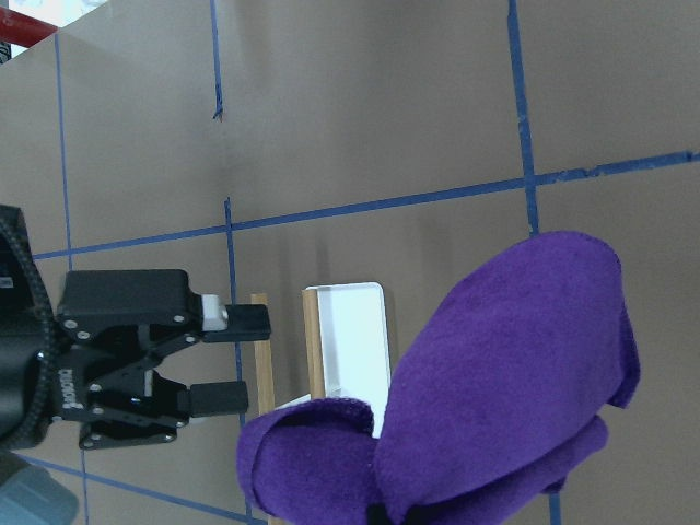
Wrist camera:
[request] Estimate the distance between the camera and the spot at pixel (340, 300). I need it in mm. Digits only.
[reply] 604
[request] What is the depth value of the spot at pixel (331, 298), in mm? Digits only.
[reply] 611
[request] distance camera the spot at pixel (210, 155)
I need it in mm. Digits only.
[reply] 718
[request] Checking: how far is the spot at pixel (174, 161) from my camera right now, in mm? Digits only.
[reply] 760
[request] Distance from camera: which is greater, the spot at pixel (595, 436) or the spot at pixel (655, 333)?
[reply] spot at pixel (655, 333)
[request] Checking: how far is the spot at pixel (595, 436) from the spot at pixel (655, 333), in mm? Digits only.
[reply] 258
